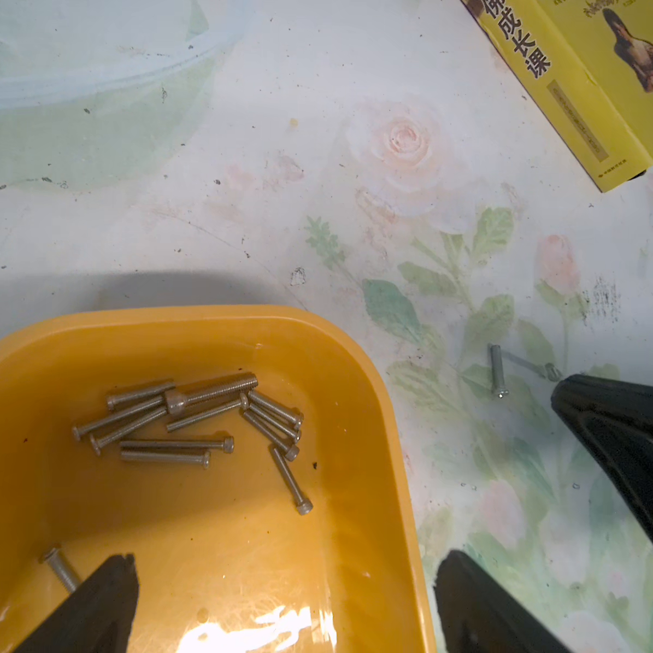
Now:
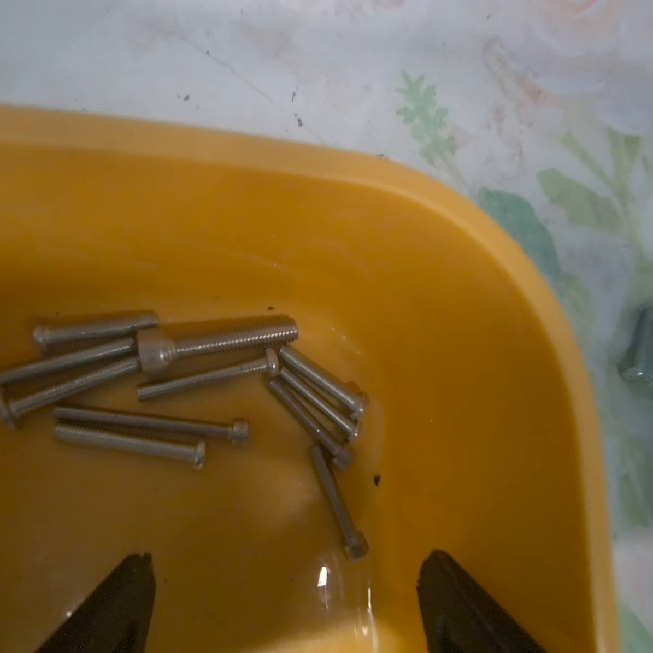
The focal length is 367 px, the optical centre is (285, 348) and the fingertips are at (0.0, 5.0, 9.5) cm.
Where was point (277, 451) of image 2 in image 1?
[252, 453]
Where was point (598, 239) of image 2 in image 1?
[441, 301]
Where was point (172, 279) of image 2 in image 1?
[183, 359]
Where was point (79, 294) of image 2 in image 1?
[131, 373]
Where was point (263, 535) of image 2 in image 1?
[248, 505]
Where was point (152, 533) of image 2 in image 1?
[181, 509]
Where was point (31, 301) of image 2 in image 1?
[104, 382]
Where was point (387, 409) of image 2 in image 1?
[315, 422]
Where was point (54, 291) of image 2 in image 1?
[117, 373]
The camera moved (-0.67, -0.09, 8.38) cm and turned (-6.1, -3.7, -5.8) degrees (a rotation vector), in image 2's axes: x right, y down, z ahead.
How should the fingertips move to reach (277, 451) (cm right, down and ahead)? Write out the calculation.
Match in image 1: (252, 453)
Lens distortion: small, but non-square pixels can throw off triangulation
Depth by eye ≈ 11.8 cm
Right of the camera ≈ -0.2 cm
Down from the camera ≈ 3.1 cm
Offset = (right, down, depth) − fingertips = (-0.2, 3.1, 11.8) − (0.0, 5.0, 9.5) = (-0.2, -1.9, 2.3) cm
If I closed now, would that point be between the fingertips? no
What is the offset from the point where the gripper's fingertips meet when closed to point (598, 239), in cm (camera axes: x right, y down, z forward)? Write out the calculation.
Match in image 1: (441, 301)
Lens distortion: small
With the camera's turn undone = (441, 301) rotated by (6.1, 3.7, 5.8) degrees = (479, 277)
Disparity in x = 479 − 598 = -119 px
Pixels from centre = 479 − 285 = 194 px
Depth = (focal length × move right − pixels from centre × move ahead) ÷ disparity = (367 × (-0.67) − 194 × 8.38) ÷ (-119) = (-245.89 − 1625.72) ÷ (-119) = -1871.61 ÷ (-119) = 15.7 cm
Right of the camera ≈ 13.4 cm
Down from the camera ≈ -4.4 cm
Offset = (right, down, depth) − fingertips = (13.4, -4.4, 15.7) − (0.0, 5.0, 9.5) = (13.4, -9.4, 6.2) cm
If I closed now, would that point be between the fingertips? no
